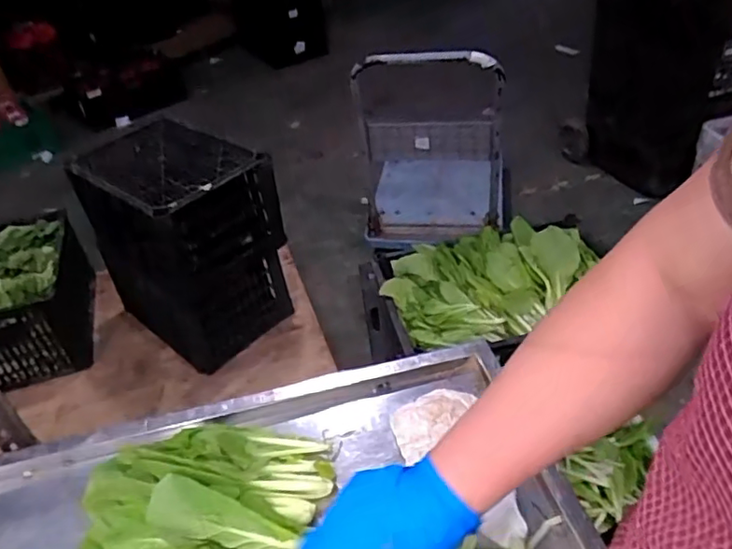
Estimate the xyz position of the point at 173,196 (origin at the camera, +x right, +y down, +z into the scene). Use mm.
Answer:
(-403, -163, 1224)

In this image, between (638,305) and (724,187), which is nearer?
(724,187)

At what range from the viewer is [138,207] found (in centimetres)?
119.5

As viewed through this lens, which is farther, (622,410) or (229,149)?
(229,149)

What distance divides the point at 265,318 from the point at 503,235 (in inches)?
29.27

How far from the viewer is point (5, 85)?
231.1 centimetres

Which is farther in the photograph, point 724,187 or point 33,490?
point 33,490

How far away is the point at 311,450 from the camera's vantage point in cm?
60.5

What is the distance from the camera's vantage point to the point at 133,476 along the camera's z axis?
0.55 metres

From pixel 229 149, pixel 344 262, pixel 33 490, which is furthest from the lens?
pixel 344 262

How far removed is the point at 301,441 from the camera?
613 mm

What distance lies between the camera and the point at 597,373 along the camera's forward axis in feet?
1.30

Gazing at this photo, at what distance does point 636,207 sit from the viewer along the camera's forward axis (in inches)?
79.89

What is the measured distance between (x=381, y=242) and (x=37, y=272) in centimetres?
94.0

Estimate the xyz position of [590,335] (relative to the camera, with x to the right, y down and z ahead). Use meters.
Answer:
(0.153, 0.042, 0.404)

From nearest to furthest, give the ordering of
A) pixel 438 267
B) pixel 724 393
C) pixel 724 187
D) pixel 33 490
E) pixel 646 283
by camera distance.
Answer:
pixel 724 393, pixel 724 187, pixel 646 283, pixel 33 490, pixel 438 267

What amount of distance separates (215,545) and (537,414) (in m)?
0.31

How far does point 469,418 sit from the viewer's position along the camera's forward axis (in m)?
0.42

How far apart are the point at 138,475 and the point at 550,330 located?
0.40 meters

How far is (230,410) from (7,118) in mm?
2000

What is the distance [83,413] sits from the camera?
1436 mm

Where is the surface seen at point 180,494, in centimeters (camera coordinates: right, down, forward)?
(-16.5, 19.5, 52.0)

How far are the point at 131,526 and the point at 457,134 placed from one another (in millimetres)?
1348
